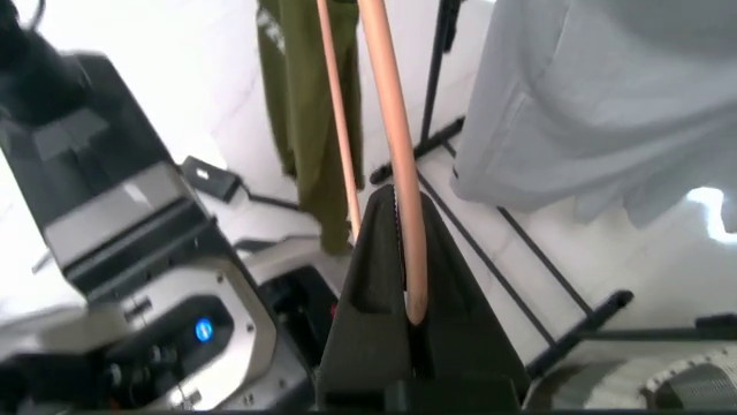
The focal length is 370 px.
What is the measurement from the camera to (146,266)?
1.257 ft

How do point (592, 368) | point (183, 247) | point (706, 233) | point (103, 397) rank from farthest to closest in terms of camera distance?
point (706, 233), point (592, 368), point (183, 247), point (103, 397)

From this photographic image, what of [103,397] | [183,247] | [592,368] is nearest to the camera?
[103,397]

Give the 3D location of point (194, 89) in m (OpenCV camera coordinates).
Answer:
(-0.639, -0.440, 1.357)

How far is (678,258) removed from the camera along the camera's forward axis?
1.124m

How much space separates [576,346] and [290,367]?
38.60 inches

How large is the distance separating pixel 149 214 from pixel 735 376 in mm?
995

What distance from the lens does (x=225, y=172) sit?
121.8cm

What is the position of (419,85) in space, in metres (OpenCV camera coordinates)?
(0.183, -0.427, 1.288)

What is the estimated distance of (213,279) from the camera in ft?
1.180

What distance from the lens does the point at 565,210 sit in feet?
3.860

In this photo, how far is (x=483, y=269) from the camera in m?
1.132

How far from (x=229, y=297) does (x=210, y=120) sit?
3.681 feet

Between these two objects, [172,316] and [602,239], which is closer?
[172,316]

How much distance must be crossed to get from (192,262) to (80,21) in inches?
66.37

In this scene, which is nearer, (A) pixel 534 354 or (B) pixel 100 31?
(A) pixel 534 354

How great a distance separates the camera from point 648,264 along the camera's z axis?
1.123 metres

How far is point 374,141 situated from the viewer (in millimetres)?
1244

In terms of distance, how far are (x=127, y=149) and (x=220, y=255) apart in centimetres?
17.0

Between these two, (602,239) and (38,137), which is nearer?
(38,137)

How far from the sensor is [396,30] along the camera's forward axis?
4.503ft

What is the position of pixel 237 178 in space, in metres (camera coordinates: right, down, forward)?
(-0.426, -0.100, 1.218)

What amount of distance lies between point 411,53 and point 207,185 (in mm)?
844
